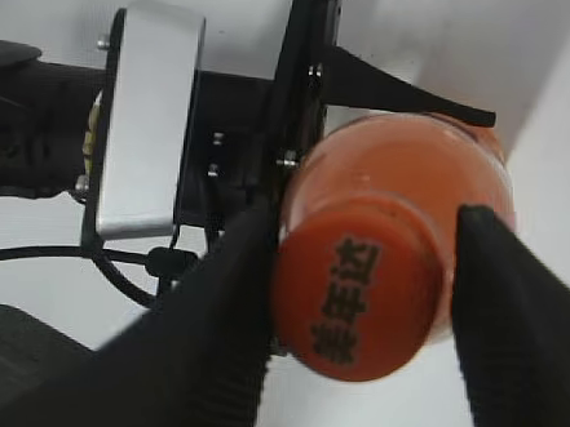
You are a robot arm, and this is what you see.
**Question:** How far away is the cap seen at (x=359, y=285) from the hand's fingertips (centimetres)? Digits only.
**Answer:** 1.5

